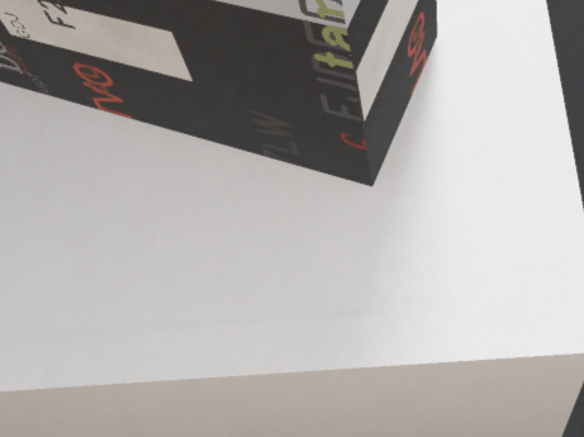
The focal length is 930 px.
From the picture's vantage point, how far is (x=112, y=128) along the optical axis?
31.8 cm

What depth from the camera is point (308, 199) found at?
0.960ft

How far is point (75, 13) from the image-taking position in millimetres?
268

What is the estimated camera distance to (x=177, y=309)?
28.2 cm

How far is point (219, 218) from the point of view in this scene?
295mm

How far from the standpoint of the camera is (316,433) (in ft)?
1.079

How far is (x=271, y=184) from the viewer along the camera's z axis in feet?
0.975

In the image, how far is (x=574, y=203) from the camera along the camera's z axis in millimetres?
278
